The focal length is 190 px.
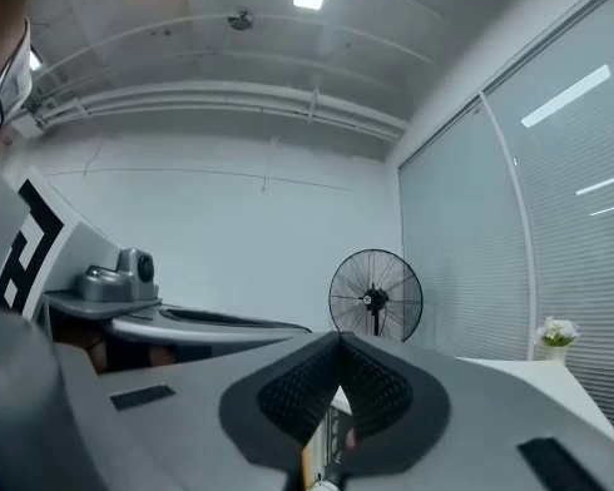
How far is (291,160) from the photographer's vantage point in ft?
6.046

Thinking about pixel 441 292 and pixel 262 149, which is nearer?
pixel 441 292

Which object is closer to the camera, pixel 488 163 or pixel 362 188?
pixel 488 163

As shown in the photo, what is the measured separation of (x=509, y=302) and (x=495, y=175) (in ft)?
2.226

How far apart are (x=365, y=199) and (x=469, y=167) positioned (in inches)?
42.70

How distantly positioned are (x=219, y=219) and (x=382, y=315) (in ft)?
5.198

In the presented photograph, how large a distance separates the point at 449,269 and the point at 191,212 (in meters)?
2.129

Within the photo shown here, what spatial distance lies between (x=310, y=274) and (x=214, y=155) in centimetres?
149.5

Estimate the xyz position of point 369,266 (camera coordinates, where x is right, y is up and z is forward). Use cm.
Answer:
(46.7, -16.0, 137.2)

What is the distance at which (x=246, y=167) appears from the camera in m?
1.771

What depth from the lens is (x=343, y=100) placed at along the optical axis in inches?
55.55

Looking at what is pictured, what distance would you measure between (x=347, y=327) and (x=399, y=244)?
0.872 m

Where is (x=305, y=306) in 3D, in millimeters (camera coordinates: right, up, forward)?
(-25, -526, 1609)

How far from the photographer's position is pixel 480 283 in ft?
2.457

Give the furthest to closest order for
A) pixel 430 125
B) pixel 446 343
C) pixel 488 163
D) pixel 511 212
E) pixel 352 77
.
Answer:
pixel 352 77
pixel 430 125
pixel 446 343
pixel 488 163
pixel 511 212

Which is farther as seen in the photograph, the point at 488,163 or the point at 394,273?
the point at 394,273

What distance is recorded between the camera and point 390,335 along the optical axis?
1222 mm

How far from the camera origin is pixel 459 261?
3.019 feet

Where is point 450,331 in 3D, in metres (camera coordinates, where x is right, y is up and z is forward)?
(0.881, -0.561, 0.915)

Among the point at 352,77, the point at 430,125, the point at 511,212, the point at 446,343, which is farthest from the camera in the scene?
the point at 352,77

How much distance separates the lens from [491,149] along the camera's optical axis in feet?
2.192

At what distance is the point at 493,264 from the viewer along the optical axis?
68.1cm

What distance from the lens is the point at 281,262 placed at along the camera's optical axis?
1.660 metres
